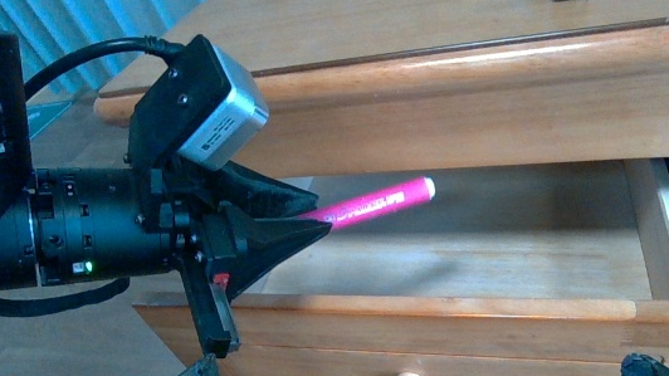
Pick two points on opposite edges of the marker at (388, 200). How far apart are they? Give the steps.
Real size ≈ 7.5 cm
Edge pixels: (324, 221), (435, 186)
Size in the image = √((435 - 324)² + (221 - 186)²) = 116 px
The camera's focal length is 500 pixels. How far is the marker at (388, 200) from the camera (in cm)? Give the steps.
Distance = focal length × real size / size in the image = 500 × 7.5 / 116 = 32.3 cm
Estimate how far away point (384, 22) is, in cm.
34.2
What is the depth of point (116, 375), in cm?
85.1
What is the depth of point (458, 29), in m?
0.31
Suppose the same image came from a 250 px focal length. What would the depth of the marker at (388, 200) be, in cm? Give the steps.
Distance = focal length × real size / size in the image = 250 × 7.5 / 116 = 16.2 cm
